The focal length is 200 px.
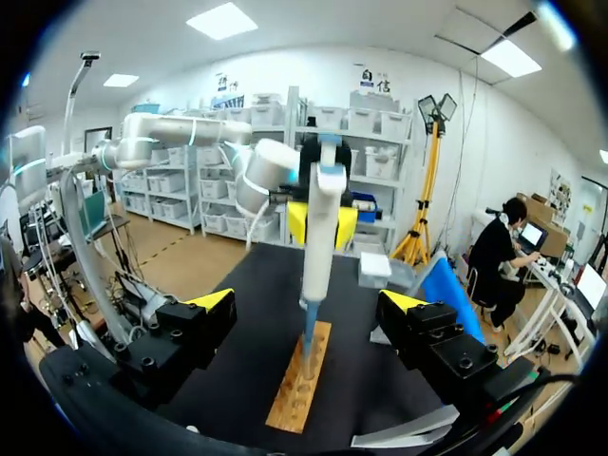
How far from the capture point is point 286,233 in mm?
2194

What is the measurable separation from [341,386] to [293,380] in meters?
0.10

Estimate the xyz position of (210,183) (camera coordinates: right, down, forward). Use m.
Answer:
(-1.161, -0.455, 2.155)

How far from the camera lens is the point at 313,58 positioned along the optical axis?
6.209ft

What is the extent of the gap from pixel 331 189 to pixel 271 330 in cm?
45.1

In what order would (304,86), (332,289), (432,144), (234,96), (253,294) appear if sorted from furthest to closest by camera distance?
(234,96) → (304,86) → (432,144) → (332,289) → (253,294)

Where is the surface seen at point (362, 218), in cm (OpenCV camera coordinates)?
(52.1, -4.0, 188.1)

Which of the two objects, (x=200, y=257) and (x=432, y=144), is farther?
(x=200, y=257)

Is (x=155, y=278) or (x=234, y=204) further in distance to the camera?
(x=234, y=204)

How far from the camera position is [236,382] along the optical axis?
29.6 centimetres

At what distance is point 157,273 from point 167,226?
1.29 meters

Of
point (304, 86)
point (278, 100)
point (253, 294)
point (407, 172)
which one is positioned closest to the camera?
point (253, 294)

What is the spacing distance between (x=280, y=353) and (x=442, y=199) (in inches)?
98.65

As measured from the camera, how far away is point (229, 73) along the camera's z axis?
214.3cm

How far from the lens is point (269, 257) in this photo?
0.78 meters

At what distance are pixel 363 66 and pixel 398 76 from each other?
441mm

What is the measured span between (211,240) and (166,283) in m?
0.95

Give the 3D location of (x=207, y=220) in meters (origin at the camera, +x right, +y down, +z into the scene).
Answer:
(-1.288, -0.016, 2.343)

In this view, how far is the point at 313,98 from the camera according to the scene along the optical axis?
6.842 feet

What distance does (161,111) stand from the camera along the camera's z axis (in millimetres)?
2530

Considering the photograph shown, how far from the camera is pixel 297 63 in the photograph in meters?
1.95

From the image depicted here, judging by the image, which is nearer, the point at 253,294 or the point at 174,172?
the point at 253,294

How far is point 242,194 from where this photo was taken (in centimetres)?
41.8
